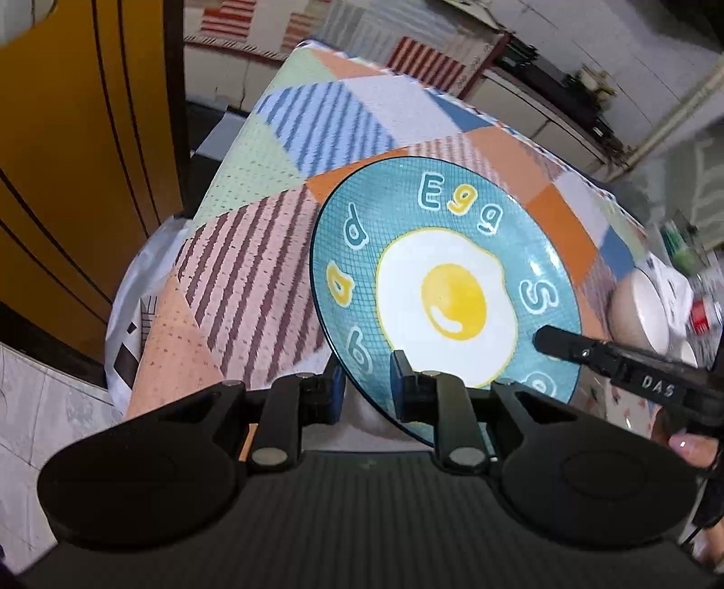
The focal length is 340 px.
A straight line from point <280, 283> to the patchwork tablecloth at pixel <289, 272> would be 0.01m long.
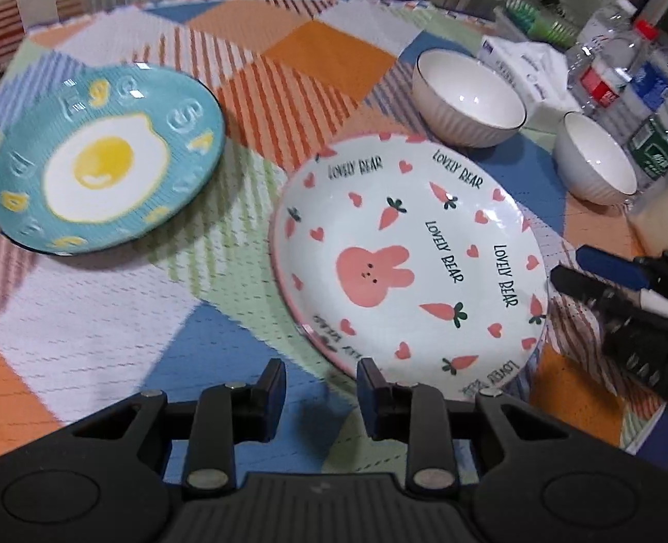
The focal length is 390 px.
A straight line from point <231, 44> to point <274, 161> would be 0.19m long.
